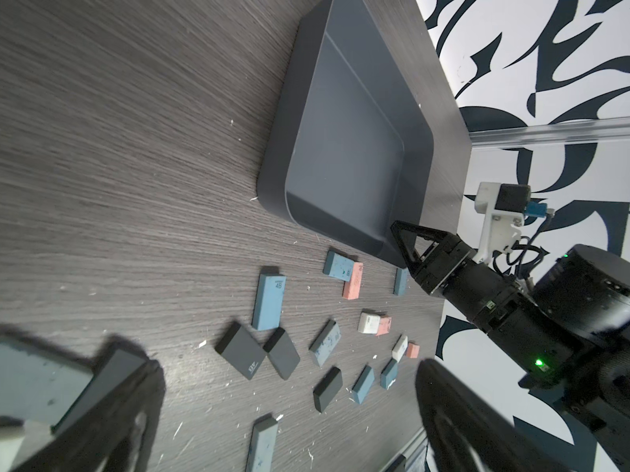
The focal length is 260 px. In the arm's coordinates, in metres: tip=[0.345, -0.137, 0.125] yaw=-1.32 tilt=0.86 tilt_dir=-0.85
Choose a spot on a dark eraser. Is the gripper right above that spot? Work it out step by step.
Dark eraser: pixel (242, 351)
Where the gripper would land: (163, 295)
Error right in the image ~ 0.056 m
Error up in the image ~ -0.057 m
Image right, in the arm's axes = (cos(yaw), sin(yaw)) = (cos(-1.32), sin(-1.32)) = (0.248, -0.969)
Image up, in the arm's axes = (-sin(yaw), cos(yaw)) = (0.969, 0.248)
Move = error right * image right + error up * image up = 0.056 * (0.248, -0.969) + (-0.057) * (0.969, 0.248) = (-0.041, -0.068) m
Goal = tip + move = (0.345, -0.137) + (-0.041, -0.068) = (0.304, -0.205) m
Distance to move = sqrt((-0.041)**2 + (-0.068)**2) = 0.079 m
Lined up (within 0.02 m)? 0.079 >= 0.02, so no
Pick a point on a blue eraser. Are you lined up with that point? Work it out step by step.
Blue eraser: pixel (266, 318)
Where the gripper would land: (163, 295)
Error right in the image ~ 0.080 m
Error up in the image ~ -0.039 m
Image right, in the arm's axes = (cos(yaw), sin(yaw)) = (cos(-1.32), sin(-1.32)) = (0.248, -0.969)
Image up, in the arm's axes = (-sin(yaw), cos(yaw)) = (0.969, 0.248)
Move = error right * image right + error up * image up = 0.080 * (0.248, -0.969) + (-0.039) * (0.969, 0.248) = (-0.018, -0.087) m
Goal = tip + move = (0.345, -0.137) + (-0.018, -0.087) = (0.327, -0.224) m
Distance to move = sqrt((-0.018)**2 + (-0.087)**2) = 0.089 m
Lined up (within 0.02 m)? 0.089 >= 0.02, so no
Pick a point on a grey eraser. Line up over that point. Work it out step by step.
Grey eraser: pixel (279, 346)
Where the gripper would land: (163, 295)
Error right in the image ~ 0.097 m
Error up in the image ~ -0.070 m
Image right, in the arm's axes = (cos(yaw), sin(yaw)) = (cos(-1.32), sin(-1.32)) = (0.248, -0.969)
Image up, in the arm's axes = (-sin(yaw), cos(yaw)) = (0.969, 0.248)
Move = error right * image right + error up * image up = 0.097 * (0.248, -0.969) + (-0.070) * (0.969, 0.248) = (-0.044, -0.111) m
Goal = tip + move = (0.345, -0.137) + (-0.044, -0.111) = (0.301, -0.248) m
Distance to move = sqrt((-0.044)**2 + (-0.111)**2) = 0.119 m
Already lined up (within 0.02 m)? 0.119 >= 0.02, so no
